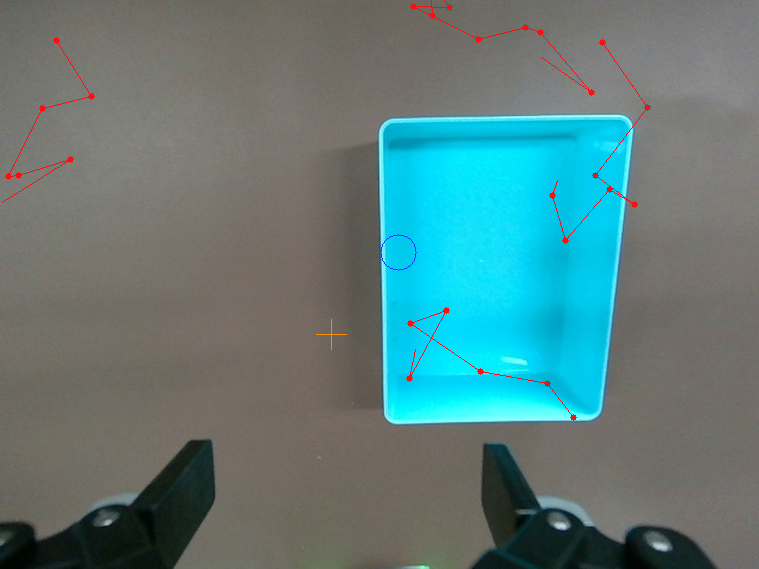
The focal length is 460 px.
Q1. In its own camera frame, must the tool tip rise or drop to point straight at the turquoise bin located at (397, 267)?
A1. Up.

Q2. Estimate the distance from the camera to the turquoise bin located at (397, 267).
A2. 563 mm.

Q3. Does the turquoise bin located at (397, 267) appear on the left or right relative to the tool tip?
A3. Right.

